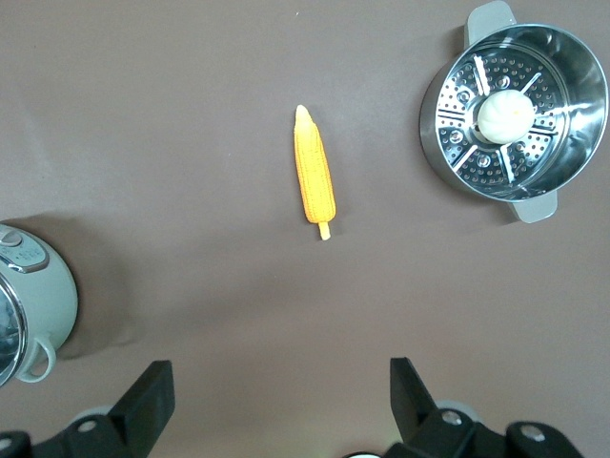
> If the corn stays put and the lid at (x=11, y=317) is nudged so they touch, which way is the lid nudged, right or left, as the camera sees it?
right
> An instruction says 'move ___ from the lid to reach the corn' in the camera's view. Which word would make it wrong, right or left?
left
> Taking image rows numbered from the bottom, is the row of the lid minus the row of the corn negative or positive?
negative
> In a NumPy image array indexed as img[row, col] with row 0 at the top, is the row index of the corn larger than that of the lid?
no
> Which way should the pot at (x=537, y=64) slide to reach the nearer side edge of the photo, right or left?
right
